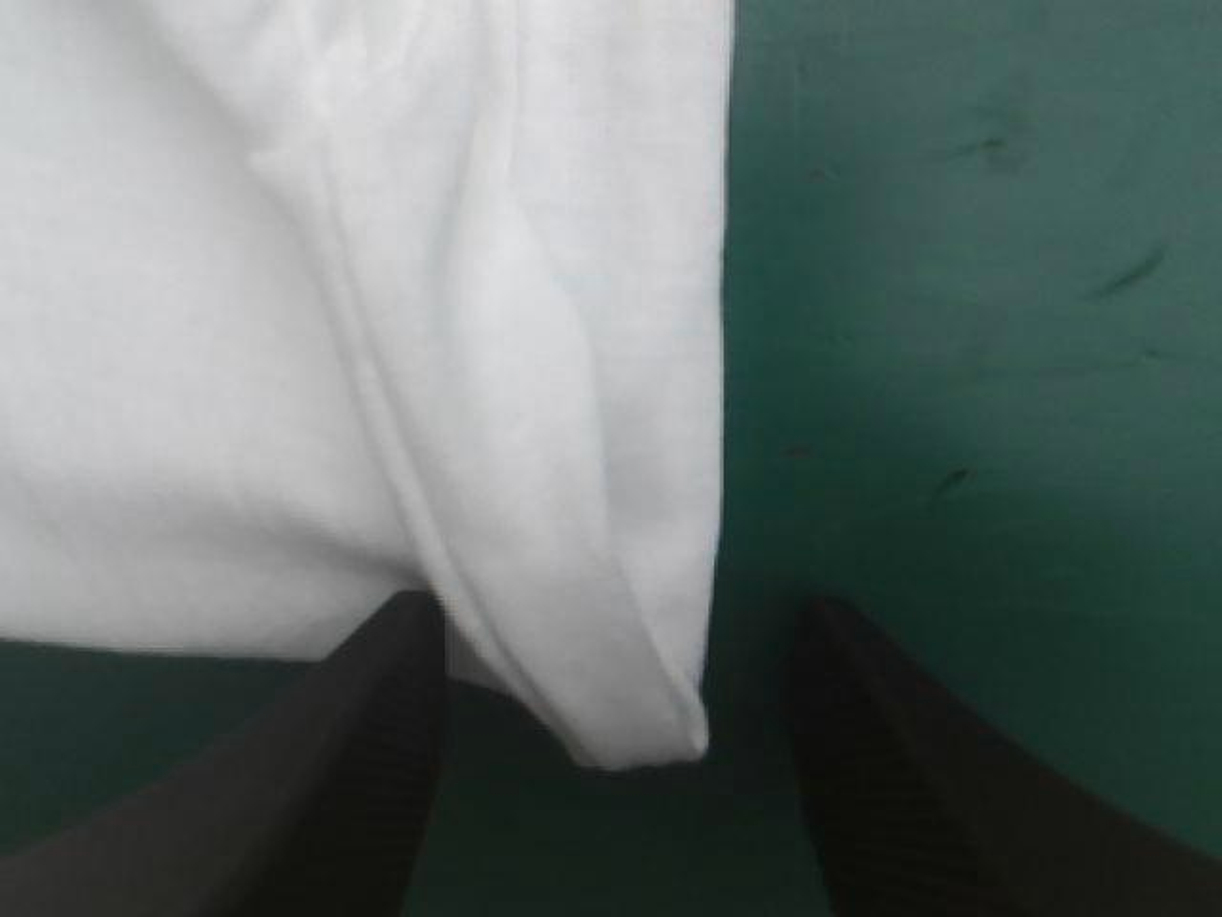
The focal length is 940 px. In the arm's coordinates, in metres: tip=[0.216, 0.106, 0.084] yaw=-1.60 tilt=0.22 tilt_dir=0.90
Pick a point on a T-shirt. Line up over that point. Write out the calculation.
T-shirt: pixel (631, 707)
Going straight down, the gripper lands at: (619, 662)
Gap right in the image ≈ 0.003 m
Gap up in the image ≈ -0.003 m
Image right, in the arm's axes = (cos(yaw), sin(yaw)) = (cos(-1.60), sin(-1.60)) = (-0.029, -1.000)
Image up, in the arm's axes = (-sin(yaw), cos(yaw)) = (1.000, -0.029)
Move = gap right × image right + gap up × image up = 0.003 × (-0.029, -1.000) + (-0.003) × (1.000, -0.029) = (-0.003, -0.003) m
New position = tip + move = (0.216, 0.106) + (-0.003, -0.003) = (0.213, 0.103) m
Distance to move = √((-0.003)² + (-0.003)²) = 0.004 m
Lined up before the move (within 0.02 m)? 0.004 < 0.02, so yes
